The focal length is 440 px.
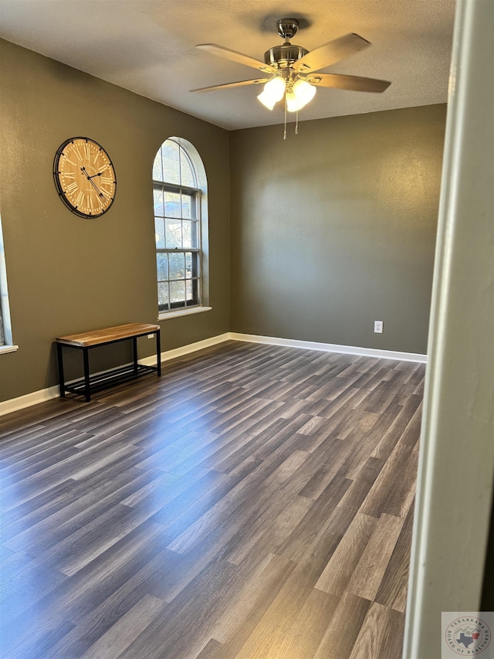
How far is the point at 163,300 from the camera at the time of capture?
5.21 metres

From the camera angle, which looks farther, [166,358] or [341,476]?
[166,358]

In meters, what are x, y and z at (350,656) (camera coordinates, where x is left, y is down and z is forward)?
(-0.33, 1.04, 1.42)

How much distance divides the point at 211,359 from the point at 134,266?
4.46ft

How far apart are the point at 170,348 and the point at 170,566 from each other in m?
3.48

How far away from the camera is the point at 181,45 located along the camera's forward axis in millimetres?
3246

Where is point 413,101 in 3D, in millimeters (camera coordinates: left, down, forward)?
(-1703, -2332, 4555)

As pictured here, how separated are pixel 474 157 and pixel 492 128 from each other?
0.02 metres

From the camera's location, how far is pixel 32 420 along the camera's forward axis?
333 cm

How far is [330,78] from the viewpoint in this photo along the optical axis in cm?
298

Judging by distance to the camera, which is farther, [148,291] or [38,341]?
[148,291]

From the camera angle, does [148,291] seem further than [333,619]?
Yes

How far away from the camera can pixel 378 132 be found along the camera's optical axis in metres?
4.93

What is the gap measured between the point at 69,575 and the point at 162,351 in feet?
11.0

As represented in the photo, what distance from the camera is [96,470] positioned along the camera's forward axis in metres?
2.59

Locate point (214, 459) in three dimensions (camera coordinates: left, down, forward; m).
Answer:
(0.20, 0.80, 2.73)

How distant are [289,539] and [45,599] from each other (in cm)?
100

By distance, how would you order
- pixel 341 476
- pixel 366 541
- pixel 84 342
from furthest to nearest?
pixel 84 342
pixel 341 476
pixel 366 541

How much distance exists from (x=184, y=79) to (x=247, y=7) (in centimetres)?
136

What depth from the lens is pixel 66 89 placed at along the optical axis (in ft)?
12.0

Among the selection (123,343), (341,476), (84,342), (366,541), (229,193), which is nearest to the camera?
(366,541)

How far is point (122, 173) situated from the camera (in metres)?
4.29

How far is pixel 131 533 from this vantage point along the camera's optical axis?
203cm
